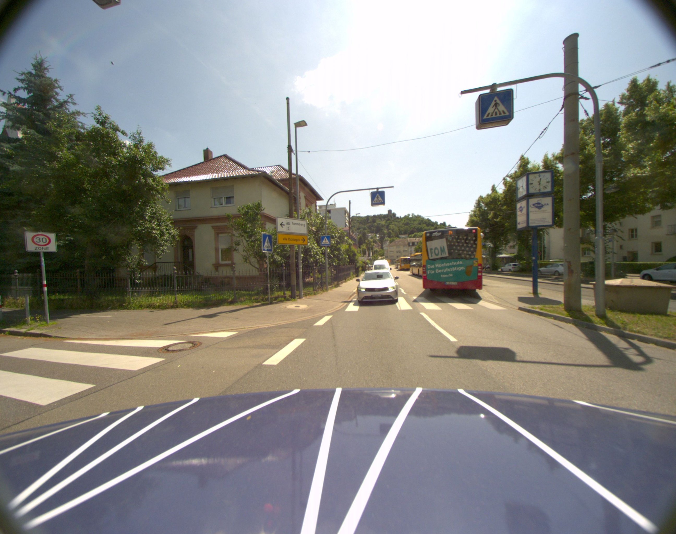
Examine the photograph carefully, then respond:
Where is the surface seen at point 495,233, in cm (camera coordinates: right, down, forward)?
(2492, -580, 3799)

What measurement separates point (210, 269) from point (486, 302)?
1599cm

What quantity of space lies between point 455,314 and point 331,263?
10.6 metres

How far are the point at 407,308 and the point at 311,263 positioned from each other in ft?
29.1

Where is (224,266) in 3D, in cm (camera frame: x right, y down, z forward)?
(-752, -20, 1549)

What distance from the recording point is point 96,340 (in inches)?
252

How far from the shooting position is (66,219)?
9.73 metres

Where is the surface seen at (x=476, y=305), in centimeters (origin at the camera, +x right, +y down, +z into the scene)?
(554, 143, 955)

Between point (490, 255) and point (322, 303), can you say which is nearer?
point (322, 303)

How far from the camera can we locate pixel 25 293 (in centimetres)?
1134

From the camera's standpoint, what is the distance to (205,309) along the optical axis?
9.59 m

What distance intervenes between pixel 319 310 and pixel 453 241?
659cm

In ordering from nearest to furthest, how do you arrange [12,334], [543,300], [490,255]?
[12,334] → [543,300] → [490,255]

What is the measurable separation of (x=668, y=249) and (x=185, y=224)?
4627cm

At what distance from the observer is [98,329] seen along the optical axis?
7298 mm

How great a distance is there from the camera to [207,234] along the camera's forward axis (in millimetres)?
15800

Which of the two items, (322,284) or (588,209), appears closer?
(322,284)

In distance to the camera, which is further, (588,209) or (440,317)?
(588,209)

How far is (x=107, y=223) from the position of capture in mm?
10754

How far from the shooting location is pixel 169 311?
9355 millimetres

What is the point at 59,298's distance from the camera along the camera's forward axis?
41.0 feet

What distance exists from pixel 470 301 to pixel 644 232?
114 feet

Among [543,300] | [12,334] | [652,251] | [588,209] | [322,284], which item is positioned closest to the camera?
[12,334]
